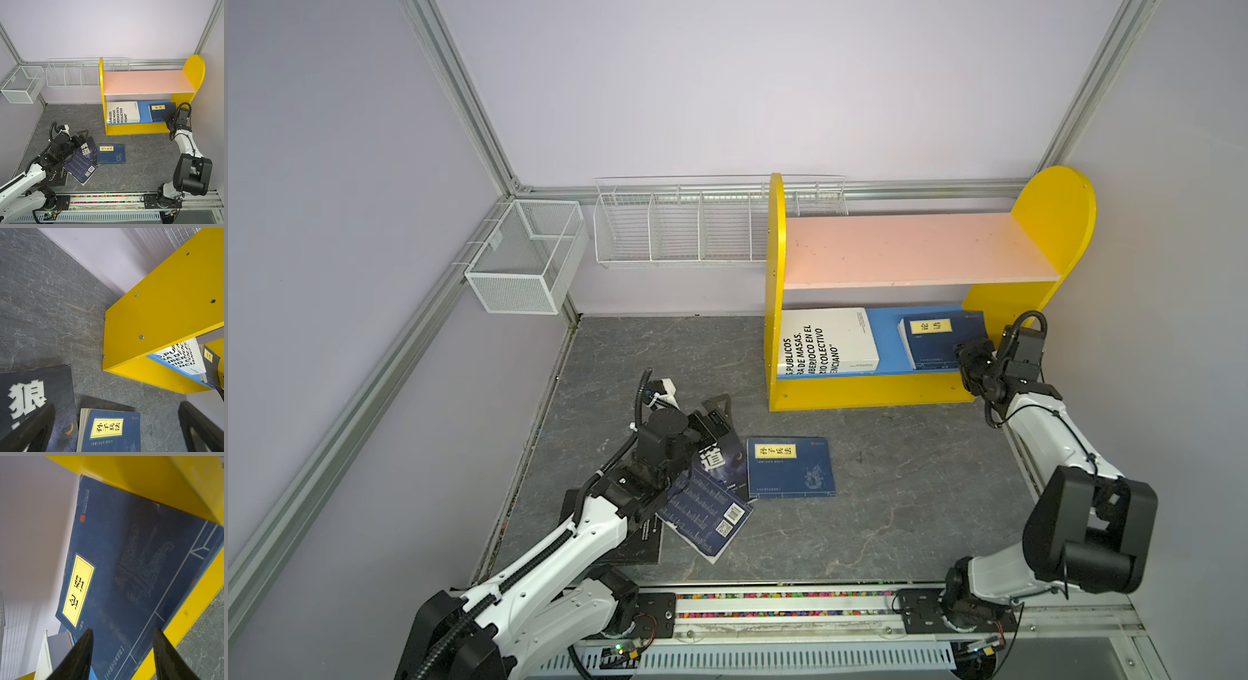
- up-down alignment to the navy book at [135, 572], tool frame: up: 3 centimetres
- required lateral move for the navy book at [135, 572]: right
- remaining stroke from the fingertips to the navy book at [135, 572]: 3 centimetres
